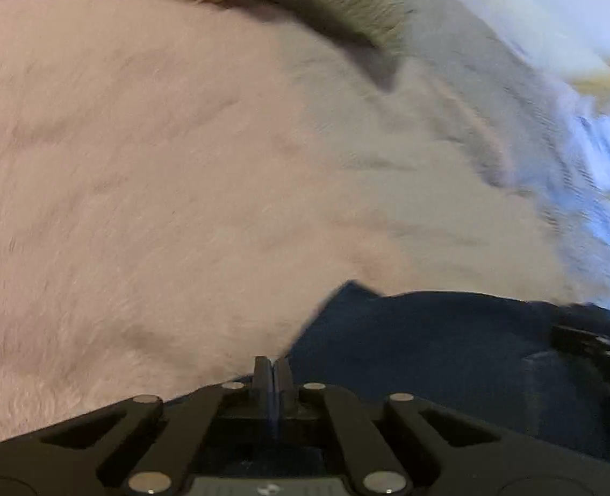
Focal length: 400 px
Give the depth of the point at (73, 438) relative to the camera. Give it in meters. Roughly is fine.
I'd estimate 0.07 m.

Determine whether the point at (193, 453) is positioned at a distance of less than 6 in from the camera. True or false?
true

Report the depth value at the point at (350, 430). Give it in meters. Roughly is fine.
About 0.08 m from the camera.

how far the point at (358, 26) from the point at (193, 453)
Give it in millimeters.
Estimated: 412 mm.

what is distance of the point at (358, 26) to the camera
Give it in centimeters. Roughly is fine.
The depth is 37 cm.

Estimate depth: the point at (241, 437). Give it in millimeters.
Depth: 91 mm.

